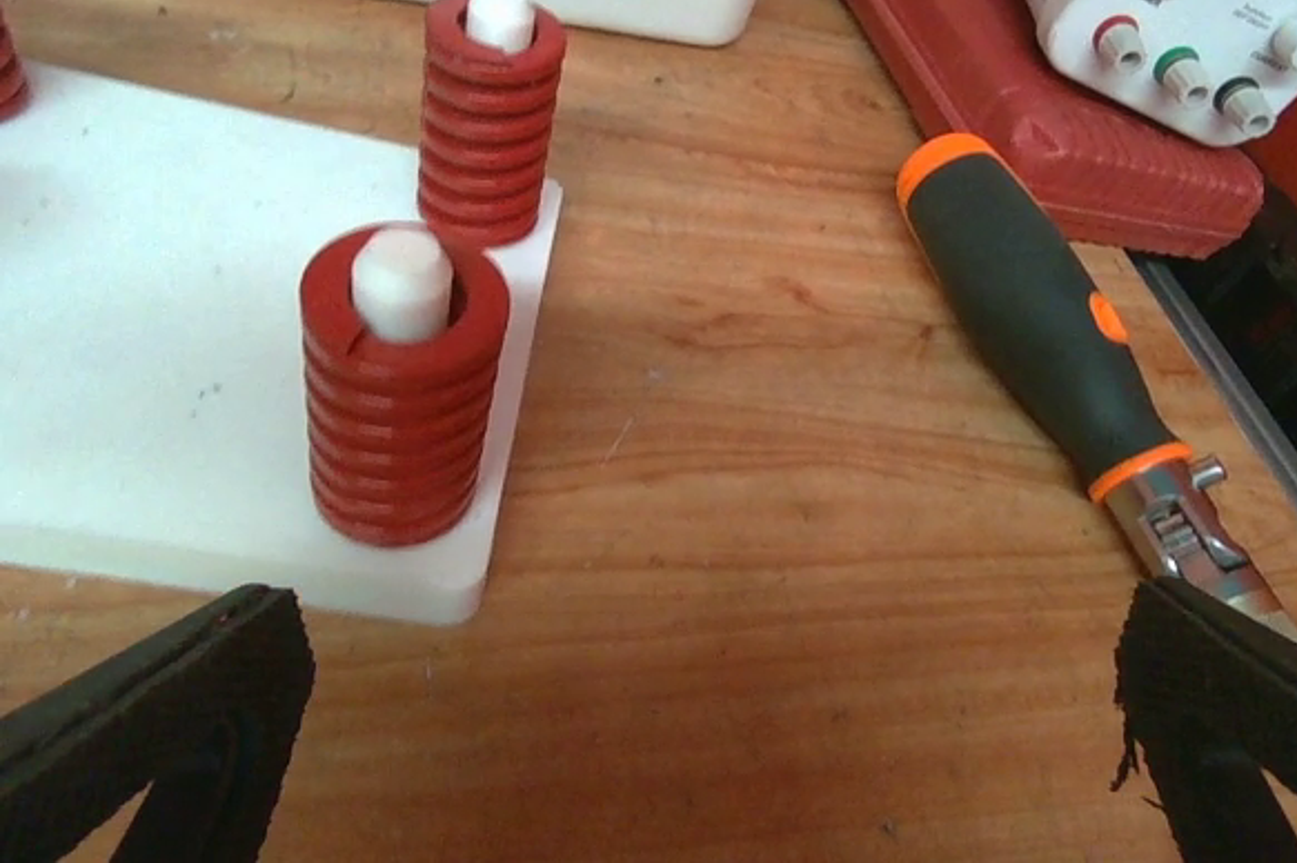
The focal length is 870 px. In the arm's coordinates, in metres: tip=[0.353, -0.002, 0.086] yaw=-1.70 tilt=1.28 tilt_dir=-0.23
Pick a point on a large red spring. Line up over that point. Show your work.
Large red spring: pixel (397, 412)
Spot straight below the gripper: (592, 819)
Gap right in the picture ~ -0.043 m
Gap up in the picture ~ 0.036 m
Picture right, in the arm's axes = (cos(yaw), sin(yaw)) = (cos(-1.70), sin(-1.70)) = (-0.129, -0.992)
Picture up, in the arm's axes = (-sin(yaw), cos(yaw)) = (0.992, -0.129)
Move = gap right * picture right + gap up * picture up = -0.043 * (-0.129, -0.992) + 0.036 * (0.992, -0.129) = (0.041, 0.038) m
New position = tip + move = (0.353, -0.002) + (0.041, 0.038) = (0.394, 0.036) m
Length of the move = sqrt(0.041**2 + 0.038**2) = 0.056 m
Already lined up (within 0.02 m)? 0.056 >= 0.02, so no
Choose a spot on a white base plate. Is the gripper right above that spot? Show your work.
White base plate: pixel (165, 216)
Spot straight below the gripper: (592, 819)
Gap right in the picture ~ -0.111 m
Gap up in the picture ~ 0.106 m
Picture right, in the arm's axes = (cos(yaw), sin(yaw)) = (cos(-1.70), sin(-1.70)) = (-0.129, -0.992)
Picture up, in the arm's axes = (-sin(yaw), cos(yaw)) = (0.992, -0.129)
Move = gap right * picture right + gap up * picture up = -0.111 * (-0.129, -0.992) + 0.106 * (0.992, -0.129) = (0.119, 0.096) m
New position = tip + move = (0.353, -0.002) + (0.119, 0.096) = (0.472, 0.094) m
Length of the move = sqrt(0.119**2 + 0.096**2) = 0.153 m
Lined up (within 0.02 m)? 0.153 >= 0.02, so no
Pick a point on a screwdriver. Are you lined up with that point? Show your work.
Screwdriver: pixel (1031, 308)
Spot straight below the gripper: (592, 819)
Gap right in the picture ~ 0.102 m
Gap up in the picture ~ 0.126 m
Picture right, in the arm's axes = (cos(yaw), sin(yaw)) = (cos(-1.70), sin(-1.70)) = (-0.129, -0.992)
Picture up, in the arm's axes = (-sin(yaw), cos(yaw)) = (0.992, -0.129)
Move = gap right * picture right + gap up * picture up = 0.102 * (-0.129, -0.992) + 0.126 * (0.992, -0.129) = (0.112, -0.117) m
New position = tip + move = (0.353, -0.002) + (0.112, -0.117) = (0.465, -0.119) m
Length of the move = sqrt(0.112**2 + (-0.117)**2) = 0.162 m
Lined up (within 0.02 m)? 0.162 >= 0.02, so no
